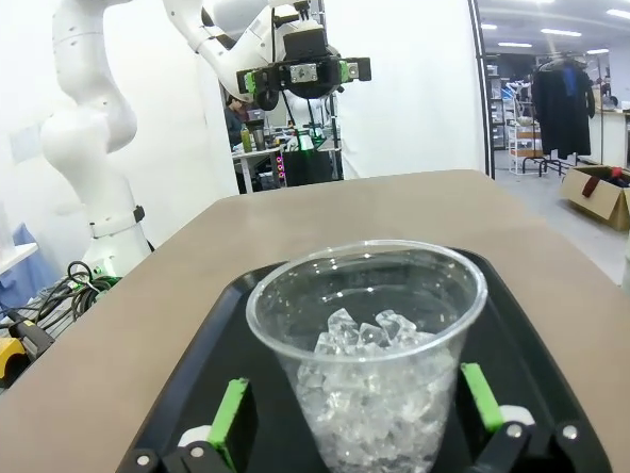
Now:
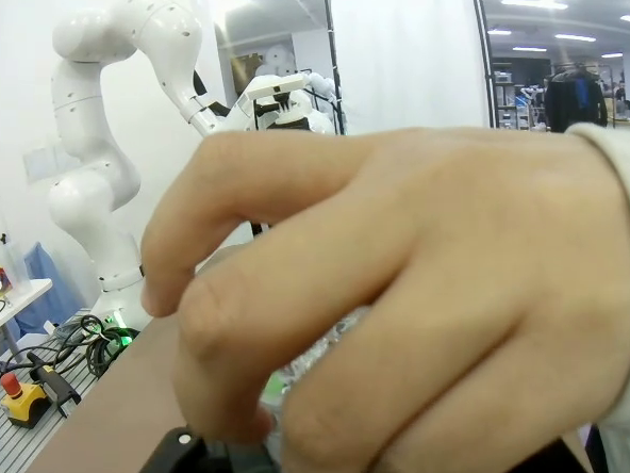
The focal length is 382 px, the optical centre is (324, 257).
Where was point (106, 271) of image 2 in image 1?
[98, 214]
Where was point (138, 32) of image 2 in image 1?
out of view
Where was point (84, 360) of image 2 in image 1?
[70, 315]
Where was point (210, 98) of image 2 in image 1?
[218, 30]
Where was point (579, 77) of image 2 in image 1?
[566, 66]
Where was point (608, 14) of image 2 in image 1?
[593, 8]
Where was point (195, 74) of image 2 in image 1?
[203, 9]
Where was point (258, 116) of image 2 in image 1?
[275, 27]
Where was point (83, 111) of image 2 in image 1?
[84, 45]
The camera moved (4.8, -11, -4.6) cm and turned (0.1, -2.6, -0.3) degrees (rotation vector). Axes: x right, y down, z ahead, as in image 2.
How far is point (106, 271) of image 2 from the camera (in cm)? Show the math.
Same point in image 1: (98, 214)
Lens distortion: too large to triangulate
Depth ≈ 70.5 cm
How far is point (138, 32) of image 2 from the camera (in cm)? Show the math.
Same point in image 1: out of view, so can't triangulate
Depth ≈ 51.5 cm
